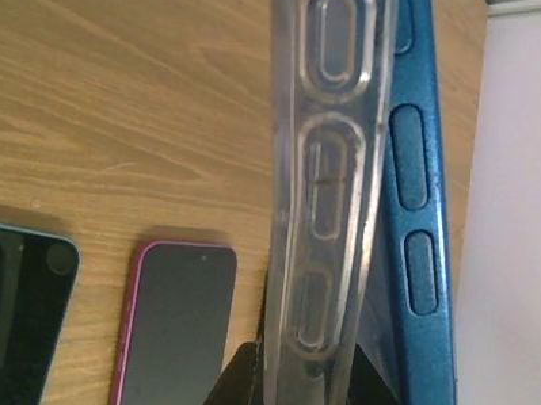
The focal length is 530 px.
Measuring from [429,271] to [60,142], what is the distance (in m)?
0.21

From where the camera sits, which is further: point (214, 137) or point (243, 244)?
point (243, 244)

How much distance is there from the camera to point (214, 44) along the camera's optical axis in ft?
1.02

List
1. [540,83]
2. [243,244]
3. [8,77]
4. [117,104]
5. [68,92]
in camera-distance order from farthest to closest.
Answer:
[540,83], [243,244], [117,104], [68,92], [8,77]

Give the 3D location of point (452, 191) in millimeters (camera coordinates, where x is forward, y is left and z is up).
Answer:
(607, -211, 13)

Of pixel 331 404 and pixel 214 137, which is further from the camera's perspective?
pixel 214 137

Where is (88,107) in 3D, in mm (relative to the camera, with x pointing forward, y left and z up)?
(255, 86, 45)

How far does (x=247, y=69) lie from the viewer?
1.097ft

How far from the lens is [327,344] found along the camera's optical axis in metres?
0.07

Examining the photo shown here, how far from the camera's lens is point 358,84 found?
0.07 meters

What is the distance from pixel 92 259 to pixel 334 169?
218mm

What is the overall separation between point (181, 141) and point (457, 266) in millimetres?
487

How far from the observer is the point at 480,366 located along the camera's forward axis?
673 mm

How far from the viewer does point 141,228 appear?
0.28 m

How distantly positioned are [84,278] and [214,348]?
96mm

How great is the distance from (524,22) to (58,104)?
650 millimetres

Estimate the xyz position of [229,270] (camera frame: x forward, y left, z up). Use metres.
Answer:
(0.324, 0.024, -0.041)

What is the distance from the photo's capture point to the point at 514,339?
0.65m

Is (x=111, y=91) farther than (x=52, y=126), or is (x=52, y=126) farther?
(x=111, y=91)

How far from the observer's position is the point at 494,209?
0.68 m

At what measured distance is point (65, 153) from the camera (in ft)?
0.82

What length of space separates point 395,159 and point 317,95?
0.02m

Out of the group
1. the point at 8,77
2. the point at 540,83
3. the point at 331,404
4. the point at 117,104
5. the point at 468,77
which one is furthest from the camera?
the point at 540,83
